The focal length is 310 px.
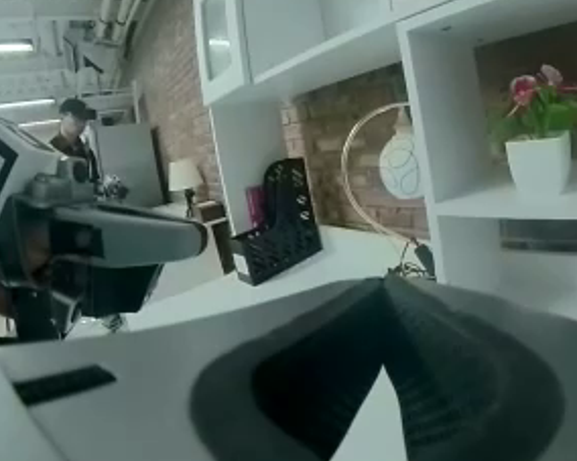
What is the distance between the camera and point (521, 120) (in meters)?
0.262

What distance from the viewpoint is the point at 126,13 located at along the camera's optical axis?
230.5 cm

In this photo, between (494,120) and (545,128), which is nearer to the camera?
(545,128)

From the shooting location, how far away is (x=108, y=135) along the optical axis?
2615mm

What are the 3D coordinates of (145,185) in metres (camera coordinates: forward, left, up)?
(2.866, 1.316, 0.348)

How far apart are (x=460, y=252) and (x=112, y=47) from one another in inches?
162.04

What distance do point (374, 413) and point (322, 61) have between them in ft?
1.872

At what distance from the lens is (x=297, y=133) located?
1.068 m

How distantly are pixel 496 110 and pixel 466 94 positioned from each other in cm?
17.2

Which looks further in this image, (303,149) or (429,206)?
(303,149)

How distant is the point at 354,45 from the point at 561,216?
0.385m

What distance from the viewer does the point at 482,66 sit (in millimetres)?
464

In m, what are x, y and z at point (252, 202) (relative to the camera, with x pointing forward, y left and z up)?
(0.984, 0.110, 0.085)

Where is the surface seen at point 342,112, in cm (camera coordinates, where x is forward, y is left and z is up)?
(85.7, -14.9, 34.4)

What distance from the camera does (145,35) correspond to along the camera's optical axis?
2.616 metres

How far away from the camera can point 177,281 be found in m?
1.776

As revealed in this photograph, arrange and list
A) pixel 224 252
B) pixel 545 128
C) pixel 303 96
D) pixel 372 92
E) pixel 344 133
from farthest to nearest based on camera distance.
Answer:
pixel 224 252 → pixel 303 96 → pixel 344 133 → pixel 372 92 → pixel 545 128

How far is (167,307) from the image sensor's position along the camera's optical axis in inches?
34.57

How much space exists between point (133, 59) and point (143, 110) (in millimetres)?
726

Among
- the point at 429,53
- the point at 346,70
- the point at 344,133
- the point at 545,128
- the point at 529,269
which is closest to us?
the point at 545,128

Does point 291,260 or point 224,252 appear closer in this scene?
point 291,260

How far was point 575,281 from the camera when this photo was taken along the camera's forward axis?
0.413m

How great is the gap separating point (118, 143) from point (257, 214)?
230.5 cm
